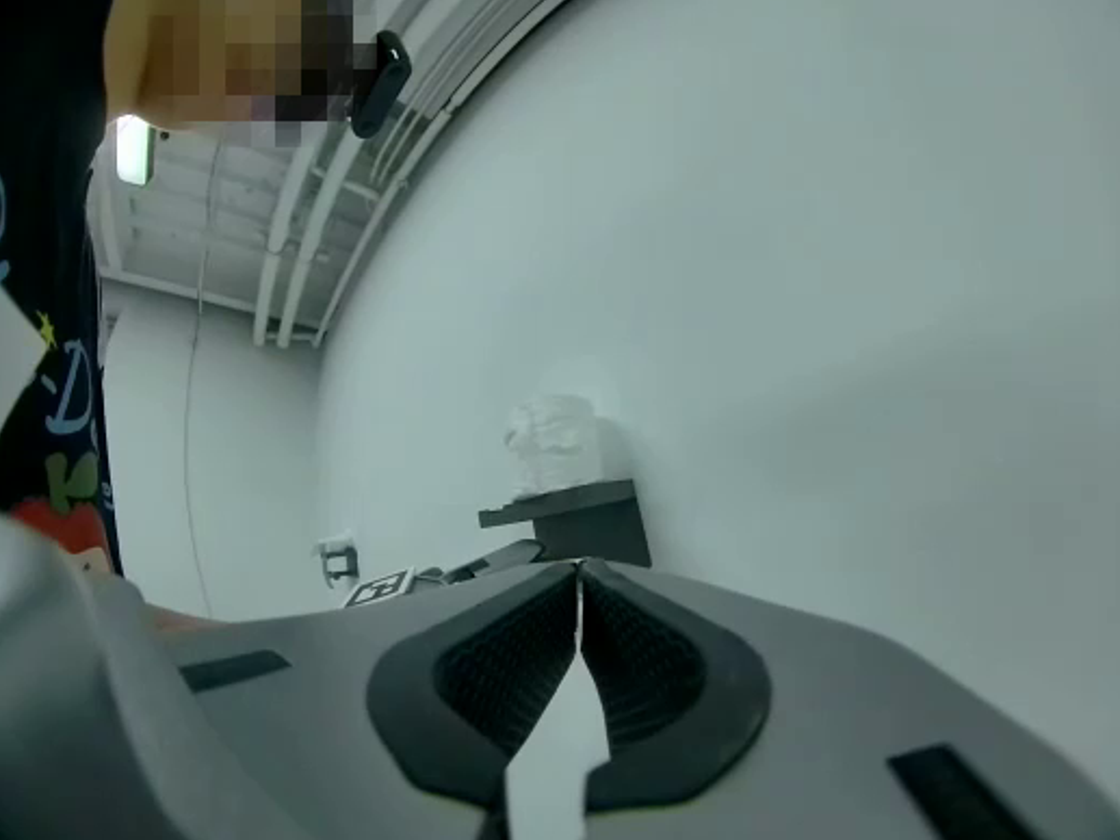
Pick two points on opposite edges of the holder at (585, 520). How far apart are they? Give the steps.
Real size ~ 18.6 cm
Edge pixels: (479, 522), (642, 522)
Size in pixels = 642 - 479 = 163 px
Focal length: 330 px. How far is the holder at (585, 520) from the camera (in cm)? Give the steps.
Depth = focal length * real size / size in pixels = 330 * 18.6 / 163 = 37.7 cm
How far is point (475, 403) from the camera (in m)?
0.583
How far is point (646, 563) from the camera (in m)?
0.325
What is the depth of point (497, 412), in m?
0.535
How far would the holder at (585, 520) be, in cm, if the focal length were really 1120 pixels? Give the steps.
Depth = focal length * real size / size in pixels = 1120 * 18.6 / 163 = 127.8 cm
